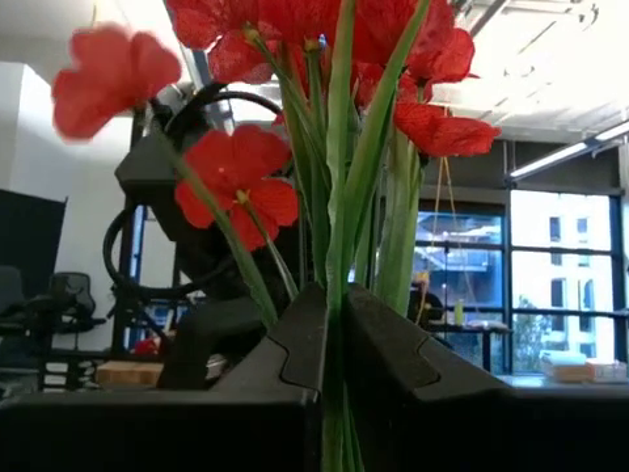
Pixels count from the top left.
Say the depth of point (41, 236).
Answer: 3.16 meters.
Say the depth of point (34, 85).
Answer: 3.31 meters.
Say the depth of point (510, 325).
Answer: 4.41 meters.
Say the depth of point (50, 302).
Answer: 1.45 meters.
Say the depth of point (20, 286).
Answer: 2.86 meters.
